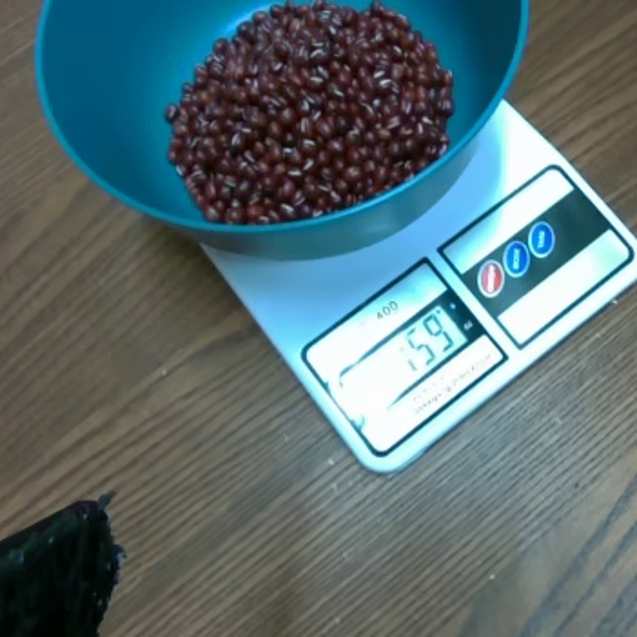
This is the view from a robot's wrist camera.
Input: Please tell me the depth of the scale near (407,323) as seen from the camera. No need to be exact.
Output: about 25 centimeters
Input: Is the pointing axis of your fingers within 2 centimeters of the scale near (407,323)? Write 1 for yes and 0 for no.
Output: 0
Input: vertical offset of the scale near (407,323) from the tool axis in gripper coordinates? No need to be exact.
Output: down: 4 centimeters
